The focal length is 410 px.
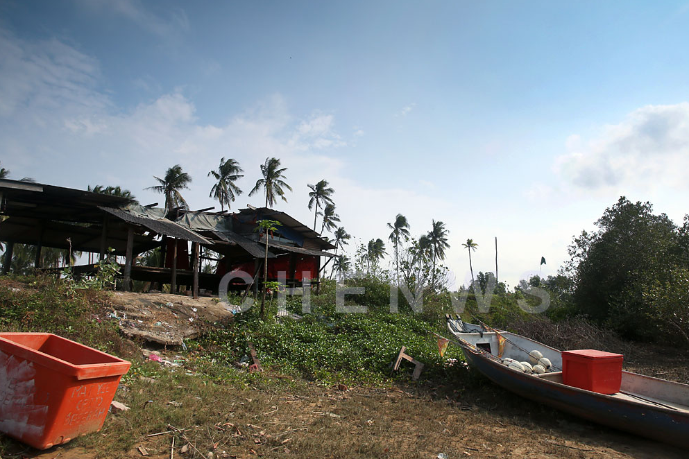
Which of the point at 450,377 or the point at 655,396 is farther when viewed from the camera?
the point at 450,377

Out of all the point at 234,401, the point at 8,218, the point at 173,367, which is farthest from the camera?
the point at 8,218

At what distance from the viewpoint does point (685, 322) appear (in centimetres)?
1049

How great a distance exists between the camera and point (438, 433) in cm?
527

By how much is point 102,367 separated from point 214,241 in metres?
12.9

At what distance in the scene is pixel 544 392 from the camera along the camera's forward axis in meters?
6.16

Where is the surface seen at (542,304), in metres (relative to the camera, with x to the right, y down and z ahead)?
(10.31, 3.90, 20.59)

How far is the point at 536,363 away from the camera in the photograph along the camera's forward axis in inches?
338

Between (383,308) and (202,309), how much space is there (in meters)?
6.77

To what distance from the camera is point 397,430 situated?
528cm

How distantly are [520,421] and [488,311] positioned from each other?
14.9 meters

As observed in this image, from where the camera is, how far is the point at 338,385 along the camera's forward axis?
764 centimetres

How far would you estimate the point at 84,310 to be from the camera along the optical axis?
8.15 m

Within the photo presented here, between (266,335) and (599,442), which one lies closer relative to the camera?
(599,442)

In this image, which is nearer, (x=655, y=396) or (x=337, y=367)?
(x=655, y=396)

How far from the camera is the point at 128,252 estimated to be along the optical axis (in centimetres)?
1213

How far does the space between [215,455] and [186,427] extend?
0.72 m

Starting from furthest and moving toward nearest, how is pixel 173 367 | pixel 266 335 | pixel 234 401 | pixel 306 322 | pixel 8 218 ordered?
pixel 8 218
pixel 306 322
pixel 266 335
pixel 173 367
pixel 234 401

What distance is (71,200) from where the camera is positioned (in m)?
11.7

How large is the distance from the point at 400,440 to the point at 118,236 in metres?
13.5

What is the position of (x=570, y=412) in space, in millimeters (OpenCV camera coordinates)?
(3398, 2754, 5884)

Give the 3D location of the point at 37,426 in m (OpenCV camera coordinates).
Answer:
(-2.48, 1.61, 3.43)

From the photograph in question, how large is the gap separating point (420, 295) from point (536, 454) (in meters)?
11.8
